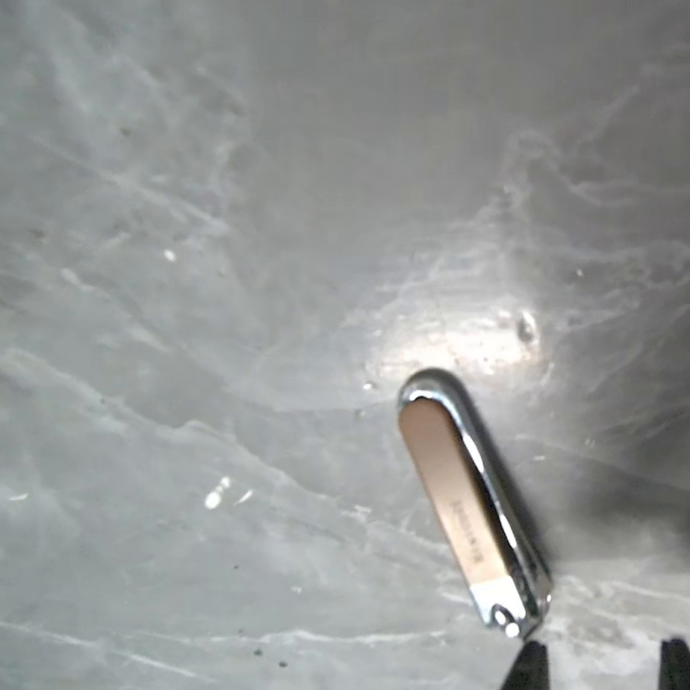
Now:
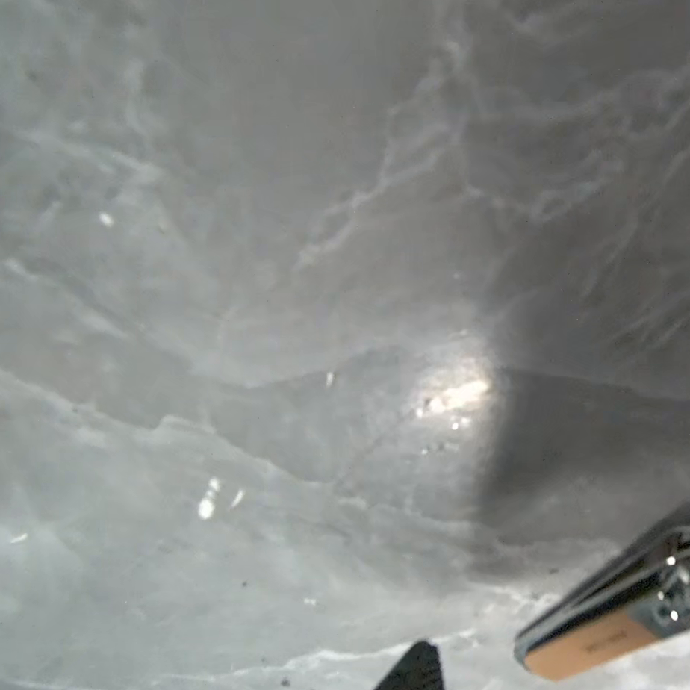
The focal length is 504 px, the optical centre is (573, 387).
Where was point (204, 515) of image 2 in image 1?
[210, 505]
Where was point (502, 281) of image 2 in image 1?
[522, 369]
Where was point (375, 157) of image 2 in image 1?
[429, 256]
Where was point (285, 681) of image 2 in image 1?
[258, 651]
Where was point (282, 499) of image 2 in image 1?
[288, 504]
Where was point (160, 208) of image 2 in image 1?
[224, 256]
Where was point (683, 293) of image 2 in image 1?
[671, 404]
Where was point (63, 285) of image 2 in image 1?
[114, 299]
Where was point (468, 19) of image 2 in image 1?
[530, 171]
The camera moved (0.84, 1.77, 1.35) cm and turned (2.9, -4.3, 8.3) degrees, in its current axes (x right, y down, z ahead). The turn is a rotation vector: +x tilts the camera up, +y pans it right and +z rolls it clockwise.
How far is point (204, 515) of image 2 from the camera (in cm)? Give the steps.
Match in image 1: (210, 505)
Lens distortion: small, but non-square pixels can throw off triangulation
Depth ≈ 10.8 cm
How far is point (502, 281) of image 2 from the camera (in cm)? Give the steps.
Match in image 1: (522, 369)
Lens distortion: small, but non-square pixels can throw off triangulation
Depth ≈ 7.8 cm
